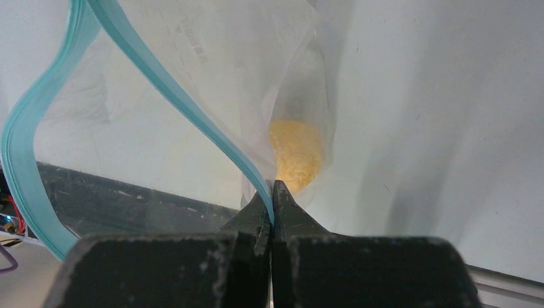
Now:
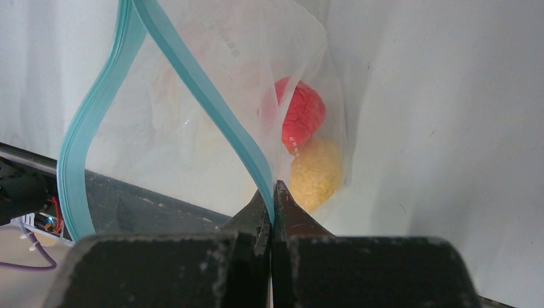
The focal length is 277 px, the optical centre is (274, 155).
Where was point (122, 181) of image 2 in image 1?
[91, 175]
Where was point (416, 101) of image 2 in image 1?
[403, 86]
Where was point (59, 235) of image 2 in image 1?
[23, 234]
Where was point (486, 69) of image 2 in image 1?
[471, 53]
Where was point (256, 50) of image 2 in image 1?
[235, 28]
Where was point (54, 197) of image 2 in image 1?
[10, 196]
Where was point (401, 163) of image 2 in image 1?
[387, 147]
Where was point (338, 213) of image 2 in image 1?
[325, 196]
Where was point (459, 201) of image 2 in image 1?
[437, 181]
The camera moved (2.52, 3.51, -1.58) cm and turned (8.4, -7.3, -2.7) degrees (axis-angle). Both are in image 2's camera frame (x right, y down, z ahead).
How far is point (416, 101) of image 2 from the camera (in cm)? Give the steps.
Match in image 1: (403, 86)
Lens distortion: small
Corrected for the turn = (403, 86) rotated by (-8.4, 7.3, 2.7) degrees = (447, 132)
Shift in x = 447 - 416 = 31 px
Pixels from centre = 447 - 274 = 173 px
Depth = (focal length * move right - pixels from centre * move ahead) / shift = (277 * 2.52 - 173 * (-1.58)) / 31 = (698.04 - (-273.34)) / 31 = 971.38 / 31 = 31.3 cm
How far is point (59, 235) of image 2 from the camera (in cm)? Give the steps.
Match in image 1: (23, 234)
Lens distortion: small
Corrected for the turn = (23, 234) rotated by (-8.4, 7.3, 2.7) degrees = (67, 259)
Shift in y = 259 - 235 = 24 px
Pixels from centre = 259 - 155 = 104 px
Depth = (focal length * move down - pixels from centre * move ahead) / shift = (277 * 3.51 - 104 * (-1.58)) / 24 = (972.27 - (-164.32)) / 24 = 1136.59 / 24 = 47.4 cm
